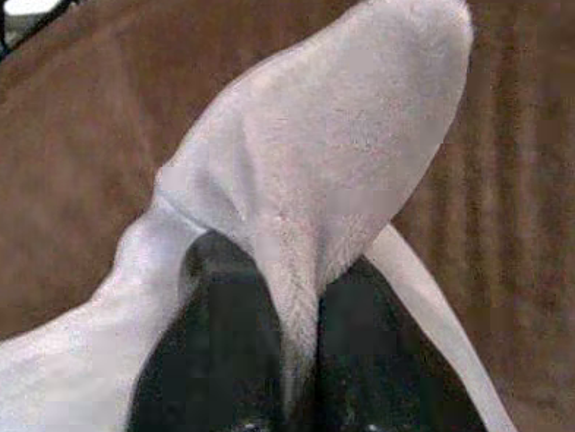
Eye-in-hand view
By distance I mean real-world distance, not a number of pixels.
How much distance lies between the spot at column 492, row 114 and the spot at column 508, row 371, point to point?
183 mm.
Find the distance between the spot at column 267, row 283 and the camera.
73 mm.
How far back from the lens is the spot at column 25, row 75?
454 mm.
